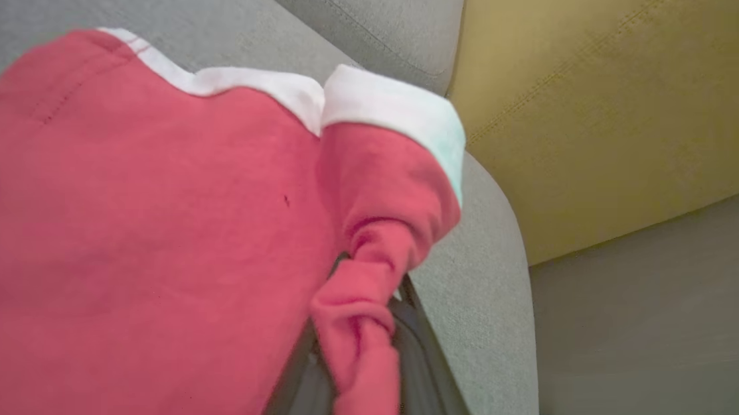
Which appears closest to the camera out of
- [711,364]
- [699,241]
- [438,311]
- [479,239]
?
[438,311]

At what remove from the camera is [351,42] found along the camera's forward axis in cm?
39.1

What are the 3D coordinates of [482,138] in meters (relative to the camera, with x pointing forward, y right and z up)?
(0.419, 0.141, 0.086)

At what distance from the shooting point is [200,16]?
20.3cm

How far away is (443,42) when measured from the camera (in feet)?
1.594

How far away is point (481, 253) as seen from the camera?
27.1 centimetres

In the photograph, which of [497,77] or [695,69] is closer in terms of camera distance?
[695,69]

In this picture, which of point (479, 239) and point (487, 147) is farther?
point (487, 147)

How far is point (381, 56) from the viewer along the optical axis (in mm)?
403

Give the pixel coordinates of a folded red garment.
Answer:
(137, 233)

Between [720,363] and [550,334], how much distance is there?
198 millimetres

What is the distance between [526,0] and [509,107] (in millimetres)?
182

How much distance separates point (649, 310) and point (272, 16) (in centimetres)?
55.3

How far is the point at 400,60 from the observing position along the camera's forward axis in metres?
0.413

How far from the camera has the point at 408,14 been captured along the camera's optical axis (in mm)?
442

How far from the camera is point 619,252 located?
48.7 cm

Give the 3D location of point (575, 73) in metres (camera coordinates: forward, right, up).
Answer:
(0.338, 0.207, 0.134)

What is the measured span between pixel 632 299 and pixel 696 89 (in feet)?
0.929
